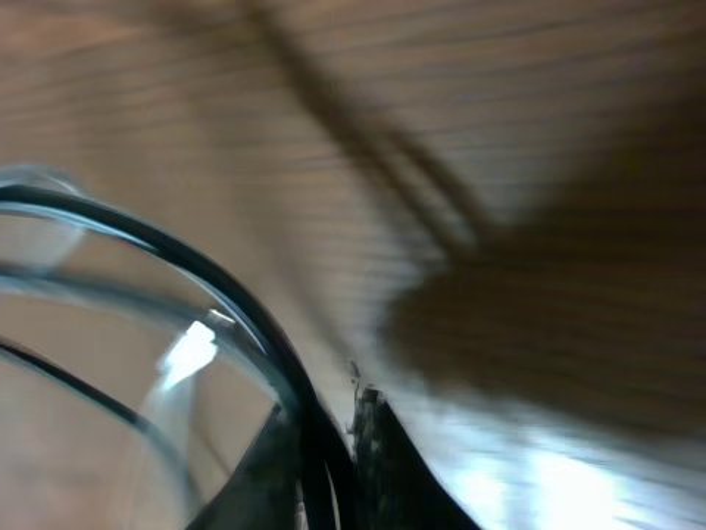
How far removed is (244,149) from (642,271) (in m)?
0.09

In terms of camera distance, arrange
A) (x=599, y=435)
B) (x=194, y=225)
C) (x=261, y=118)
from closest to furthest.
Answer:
(x=599, y=435) < (x=261, y=118) < (x=194, y=225)

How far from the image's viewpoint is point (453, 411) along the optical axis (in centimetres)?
10.6

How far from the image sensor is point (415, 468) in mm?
66

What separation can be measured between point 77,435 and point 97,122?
0.14 m

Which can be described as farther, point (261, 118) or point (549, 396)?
point (261, 118)

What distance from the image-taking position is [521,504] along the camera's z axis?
10.2 cm

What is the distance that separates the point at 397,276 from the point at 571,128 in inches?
1.72

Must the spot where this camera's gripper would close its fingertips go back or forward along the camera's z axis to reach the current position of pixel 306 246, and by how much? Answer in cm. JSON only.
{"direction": "forward", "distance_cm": 2.2}

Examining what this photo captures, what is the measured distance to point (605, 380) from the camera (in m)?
0.09

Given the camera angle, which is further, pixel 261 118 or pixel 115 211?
pixel 115 211

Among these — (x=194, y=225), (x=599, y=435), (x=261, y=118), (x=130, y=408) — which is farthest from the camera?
(x=130, y=408)

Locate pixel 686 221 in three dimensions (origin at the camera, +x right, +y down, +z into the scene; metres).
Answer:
(0.052, -0.007, 0.077)

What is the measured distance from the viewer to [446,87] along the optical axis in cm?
9.1

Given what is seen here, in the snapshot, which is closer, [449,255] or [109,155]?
[449,255]

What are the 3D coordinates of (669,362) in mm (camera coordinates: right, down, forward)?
(53, 16, 82)

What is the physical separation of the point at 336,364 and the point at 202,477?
0.266 ft

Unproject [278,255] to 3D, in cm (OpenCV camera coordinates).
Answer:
(-1.9, -0.2, 12.2)

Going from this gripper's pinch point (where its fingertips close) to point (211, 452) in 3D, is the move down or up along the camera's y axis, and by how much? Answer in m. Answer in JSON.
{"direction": "down", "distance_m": 0.028}

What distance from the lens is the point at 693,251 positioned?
0.08 meters

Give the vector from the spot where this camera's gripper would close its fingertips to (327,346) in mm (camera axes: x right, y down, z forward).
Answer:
(-1, -14, 25)

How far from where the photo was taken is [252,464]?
0.07 meters

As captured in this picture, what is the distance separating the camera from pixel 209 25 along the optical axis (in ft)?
0.39

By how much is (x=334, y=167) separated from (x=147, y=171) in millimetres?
68

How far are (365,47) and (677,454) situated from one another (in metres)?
0.10

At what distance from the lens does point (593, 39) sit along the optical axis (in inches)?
3.07

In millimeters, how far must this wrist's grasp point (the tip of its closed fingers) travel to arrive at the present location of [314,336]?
32
